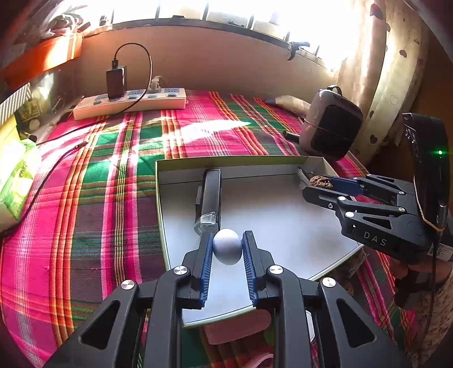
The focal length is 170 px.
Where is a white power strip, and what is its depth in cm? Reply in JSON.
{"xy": [128, 101], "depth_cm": 26.9}
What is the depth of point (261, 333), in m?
0.108
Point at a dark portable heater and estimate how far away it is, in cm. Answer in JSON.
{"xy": [331, 127], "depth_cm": 25.6}
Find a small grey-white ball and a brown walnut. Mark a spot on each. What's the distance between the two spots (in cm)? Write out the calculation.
Small grey-white ball: at (227, 245), depth ≈ 10.9 cm
Brown walnut: at (320, 181), depth ≈ 17.4 cm
Difference in the image plane ≈ 11.4 cm
Depth difference = 17.4 - 10.9 = 6.5 cm
Straight-line distance = √(difference in the image plane² + depth difference²) = √(11.4² + 6.5²) = 13.1 cm
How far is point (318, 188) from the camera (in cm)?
16.2
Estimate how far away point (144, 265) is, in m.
0.127
